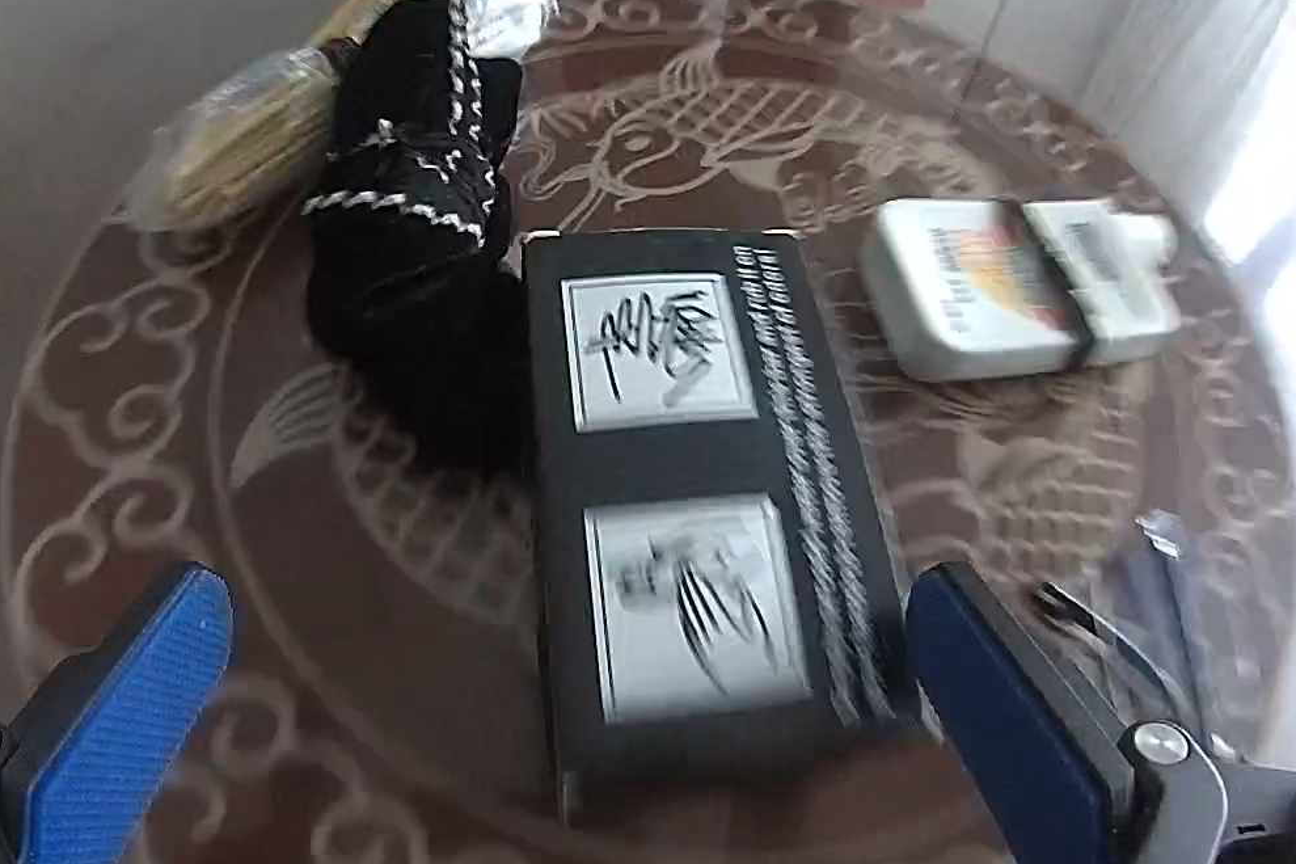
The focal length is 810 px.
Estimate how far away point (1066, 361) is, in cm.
17.3
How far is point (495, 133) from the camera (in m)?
0.185
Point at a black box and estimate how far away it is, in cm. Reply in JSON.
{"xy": [717, 578], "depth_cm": 11.8}
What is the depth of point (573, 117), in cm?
23.3
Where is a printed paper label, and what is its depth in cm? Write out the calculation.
Pixel: (651, 342)
Opposite edges: (569, 356), (739, 341)
Size in the image = √((739 − 569)² + (356 − 341)²) = 171 px
Actual size ≈ 3.1 cm
Depth = focal length × actual size / size in the image = 810 × 3.1 / 171 = 14.7 cm
